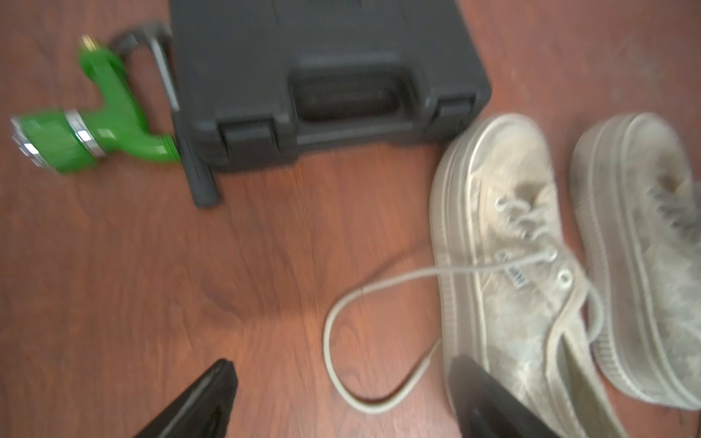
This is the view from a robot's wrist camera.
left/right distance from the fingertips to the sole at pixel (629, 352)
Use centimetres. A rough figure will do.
24 to the right
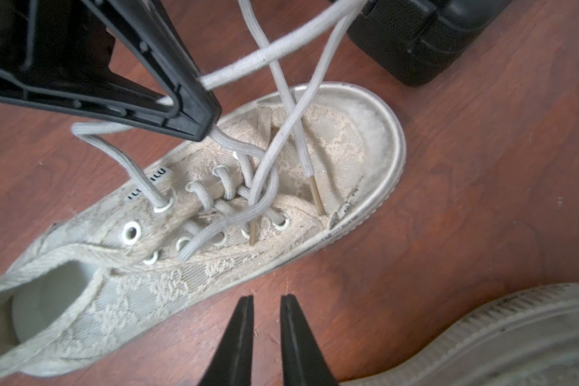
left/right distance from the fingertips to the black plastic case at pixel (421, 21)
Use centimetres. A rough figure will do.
8 to the right
